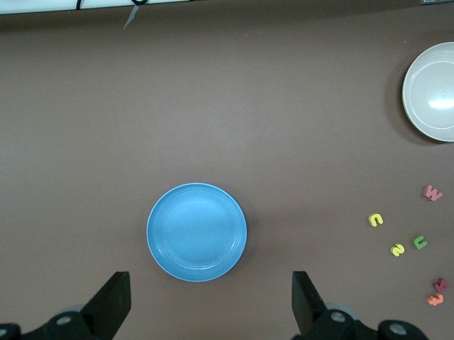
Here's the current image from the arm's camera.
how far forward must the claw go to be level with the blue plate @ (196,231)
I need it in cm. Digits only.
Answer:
39.1
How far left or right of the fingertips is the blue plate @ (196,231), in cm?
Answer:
left by 5.6
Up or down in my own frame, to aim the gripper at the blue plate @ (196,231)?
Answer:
down
